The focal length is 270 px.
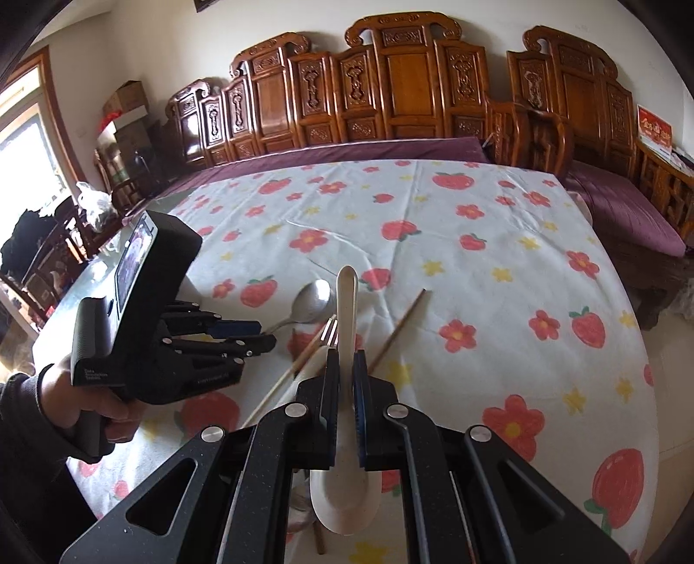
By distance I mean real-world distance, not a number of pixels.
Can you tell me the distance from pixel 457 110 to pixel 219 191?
0.975 metres

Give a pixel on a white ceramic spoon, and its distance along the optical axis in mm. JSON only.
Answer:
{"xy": [347, 303], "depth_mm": 154}

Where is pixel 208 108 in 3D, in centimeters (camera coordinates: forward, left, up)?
(120.7, 85.0, 114.9)

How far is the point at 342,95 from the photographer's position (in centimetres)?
98.6

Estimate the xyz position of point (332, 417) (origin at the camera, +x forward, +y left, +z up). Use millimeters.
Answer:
(80, 4, -40)

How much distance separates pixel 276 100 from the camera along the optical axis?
108.4cm

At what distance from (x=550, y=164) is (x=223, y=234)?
845 mm

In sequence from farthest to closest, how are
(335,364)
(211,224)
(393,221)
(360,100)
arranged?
(360,100), (211,224), (393,221), (335,364)

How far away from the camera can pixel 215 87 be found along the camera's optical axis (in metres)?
1.137

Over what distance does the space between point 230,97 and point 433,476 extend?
5.699 feet

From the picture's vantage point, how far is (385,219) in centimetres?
37.2

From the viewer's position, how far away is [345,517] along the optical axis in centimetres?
10.0

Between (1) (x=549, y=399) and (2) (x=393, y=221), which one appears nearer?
(1) (x=549, y=399)

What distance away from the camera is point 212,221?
0.506 meters

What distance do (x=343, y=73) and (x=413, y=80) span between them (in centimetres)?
32.5

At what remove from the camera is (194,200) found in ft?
2.149

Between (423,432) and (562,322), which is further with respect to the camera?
(562,322)

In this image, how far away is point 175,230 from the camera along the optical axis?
11.5 centimetres
